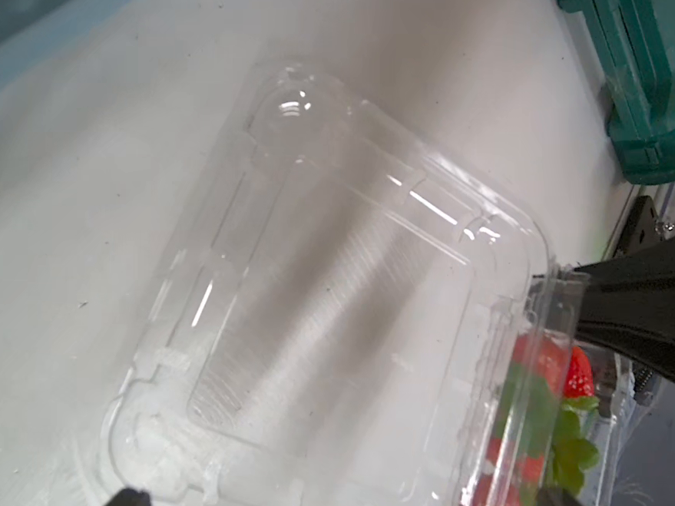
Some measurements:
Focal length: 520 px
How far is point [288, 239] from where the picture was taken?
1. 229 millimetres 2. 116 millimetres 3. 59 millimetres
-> 1.
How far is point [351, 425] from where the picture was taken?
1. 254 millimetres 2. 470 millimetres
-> 1.
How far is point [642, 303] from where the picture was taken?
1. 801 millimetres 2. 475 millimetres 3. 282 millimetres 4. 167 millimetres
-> 4.
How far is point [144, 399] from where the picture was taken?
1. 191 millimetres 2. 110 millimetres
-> 1.
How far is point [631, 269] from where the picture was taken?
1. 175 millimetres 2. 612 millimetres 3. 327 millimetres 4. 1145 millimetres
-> 1.
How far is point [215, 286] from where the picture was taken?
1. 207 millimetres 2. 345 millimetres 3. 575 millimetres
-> 1.
